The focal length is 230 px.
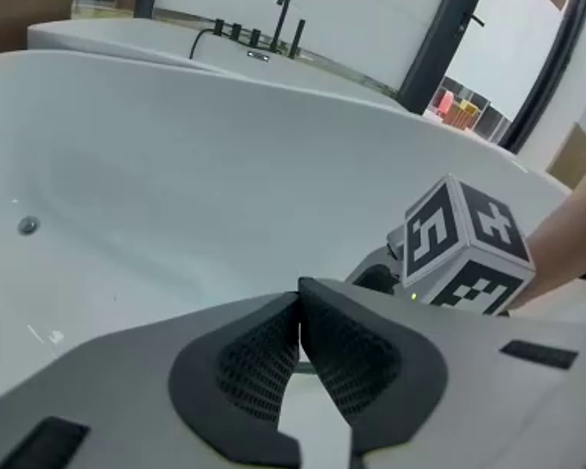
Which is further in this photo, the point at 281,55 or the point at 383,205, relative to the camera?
the point at 281,55

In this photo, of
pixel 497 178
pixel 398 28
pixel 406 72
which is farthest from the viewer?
pixel 406 72

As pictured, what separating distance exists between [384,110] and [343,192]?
17.5cm

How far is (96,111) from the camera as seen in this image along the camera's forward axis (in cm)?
38.7

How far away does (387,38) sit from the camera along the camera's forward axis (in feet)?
2.716

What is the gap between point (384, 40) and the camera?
2.740 ft

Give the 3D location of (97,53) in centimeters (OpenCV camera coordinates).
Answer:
(-48.9, -40.0, 34.1)

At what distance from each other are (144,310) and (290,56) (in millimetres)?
1118

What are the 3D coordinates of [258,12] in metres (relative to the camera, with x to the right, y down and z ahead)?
(-0.182, -1.077, 0.788)

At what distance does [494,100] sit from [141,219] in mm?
1851

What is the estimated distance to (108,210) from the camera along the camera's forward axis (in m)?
0.514

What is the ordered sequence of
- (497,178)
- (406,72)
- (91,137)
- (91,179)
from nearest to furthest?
(497,178) → (91,137) → (91,179) → (406,72)

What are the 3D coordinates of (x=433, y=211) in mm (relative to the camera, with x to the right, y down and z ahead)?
(104, -13, 155)

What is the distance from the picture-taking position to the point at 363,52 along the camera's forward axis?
35.25 inches

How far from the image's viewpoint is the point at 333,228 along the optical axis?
0.488 metres

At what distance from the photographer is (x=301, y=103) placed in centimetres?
36.2

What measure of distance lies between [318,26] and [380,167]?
38.70 inches

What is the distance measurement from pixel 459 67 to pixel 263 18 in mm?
1126

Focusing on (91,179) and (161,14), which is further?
(161,14)

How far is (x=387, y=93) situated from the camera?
1.039 m

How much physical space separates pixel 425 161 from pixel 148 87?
0.572m

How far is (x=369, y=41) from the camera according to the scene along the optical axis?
85.1cm
